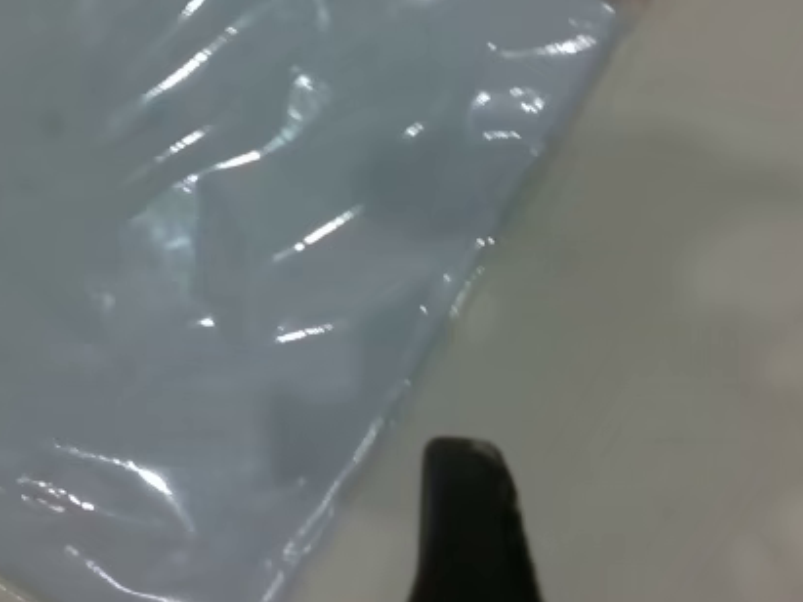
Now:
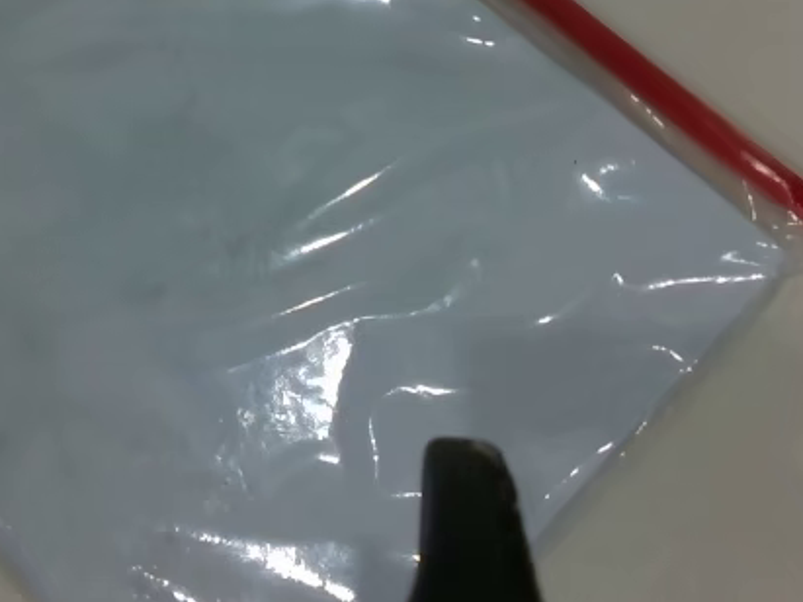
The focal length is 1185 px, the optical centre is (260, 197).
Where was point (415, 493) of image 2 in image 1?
[295, 334]
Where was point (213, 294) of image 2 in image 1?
[45, 177]
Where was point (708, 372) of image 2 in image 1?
[556, 150]
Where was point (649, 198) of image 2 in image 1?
out of view
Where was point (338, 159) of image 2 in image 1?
[148, 6]
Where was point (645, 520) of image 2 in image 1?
[527, 308]
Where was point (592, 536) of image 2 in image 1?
[478, 335]
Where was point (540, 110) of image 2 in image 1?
out of view
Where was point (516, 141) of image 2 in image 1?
out of view
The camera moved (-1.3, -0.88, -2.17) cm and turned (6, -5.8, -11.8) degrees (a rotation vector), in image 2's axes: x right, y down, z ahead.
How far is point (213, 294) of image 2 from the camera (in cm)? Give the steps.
Same point in image 1: (45, 177)
Lens distortion: small
Without the rotation = (45, 177) rotated by (-6, 5.8, 11.8) degrees = (162, 269)
Disparity in x = 162 - 213 = -51 px
Pixels from centre = 162 - 260 = -98 px
Depth = (focal length × move right - pixels from centre × move ahead) / disparity = (1185 × (-1.3) - (-98) × (-2.17)) / (-51) = (-1540.5 - 212.66) / (-51) = -1753.16 / (-51) = 34.4 cm
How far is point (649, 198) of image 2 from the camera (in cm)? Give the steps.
Same point in image 1: out of view, so can't triangulate
Estimated depth ≈ 34.0 cm
